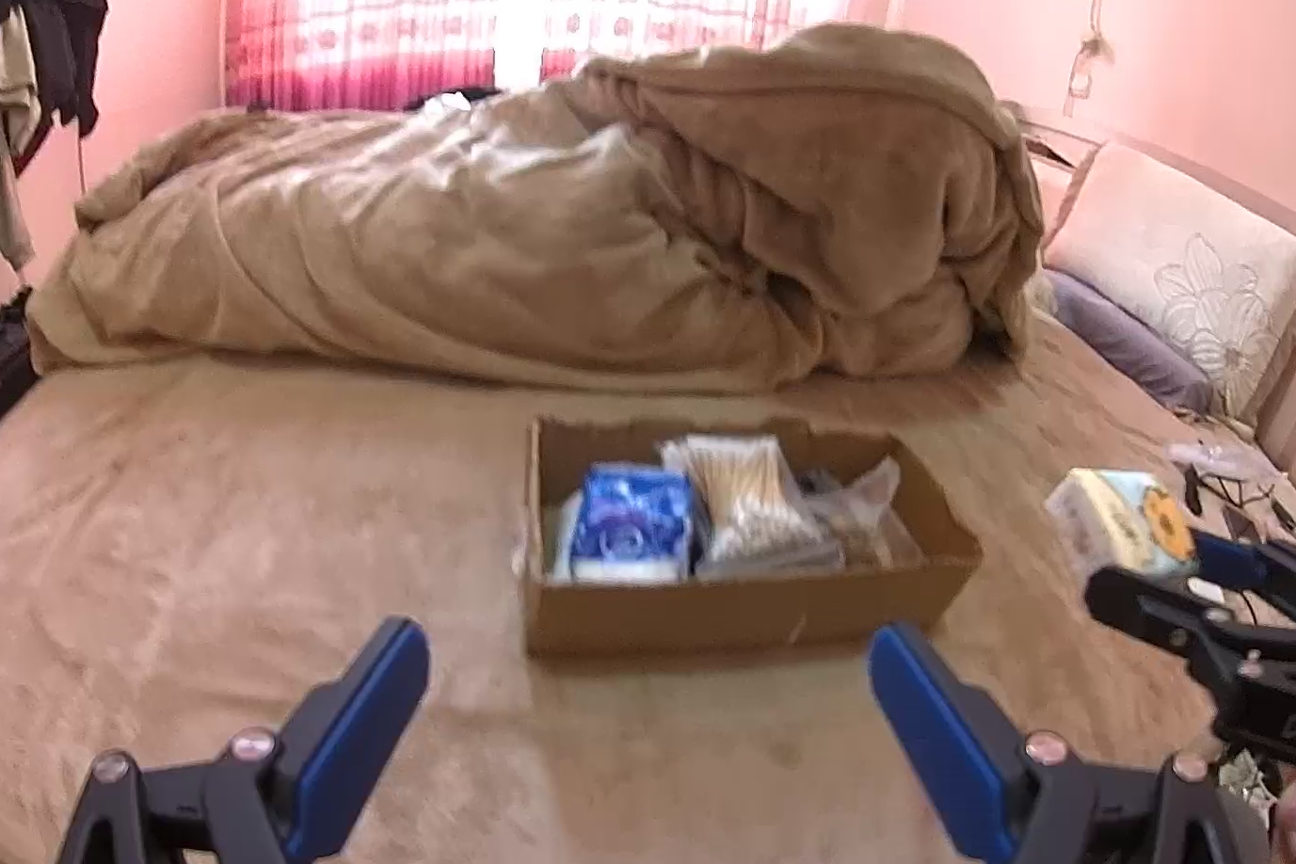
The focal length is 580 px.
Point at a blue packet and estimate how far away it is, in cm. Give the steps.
Location: (631, 513)
Opposite edges: (577, 521), (691, 527)
Apparent size = √((691 − 577)² + (527 − 521)²) = 114 px
Physical size ≈ 5.6 cm
Depth = focal length × physical size ÷ apparent size = 580 × 5.6 ÷ 114 = 28.5 cm
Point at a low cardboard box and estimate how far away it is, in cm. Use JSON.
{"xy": [743, 611], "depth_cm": 27.5}
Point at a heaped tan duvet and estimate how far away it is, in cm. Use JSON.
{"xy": [600, 221], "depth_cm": 44.2}
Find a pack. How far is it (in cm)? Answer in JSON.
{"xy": [1118, 516], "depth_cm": 14.5}
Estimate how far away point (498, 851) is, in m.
0.208
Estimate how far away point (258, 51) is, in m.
1.713
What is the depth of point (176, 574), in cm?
27.3
